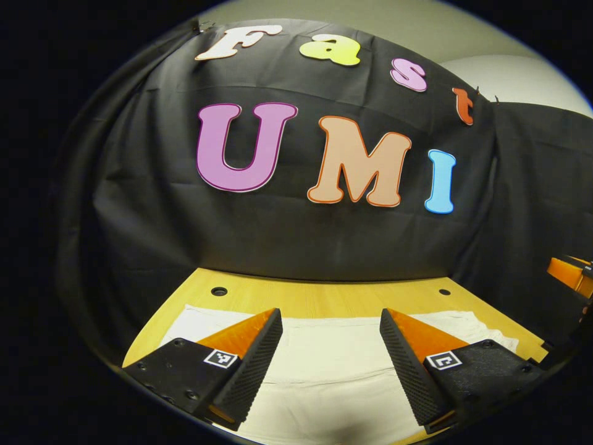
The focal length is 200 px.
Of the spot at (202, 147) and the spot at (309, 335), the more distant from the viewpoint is the spot at (202, 147).
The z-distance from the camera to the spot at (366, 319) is 407 mm.
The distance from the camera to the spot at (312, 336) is 349 mm.
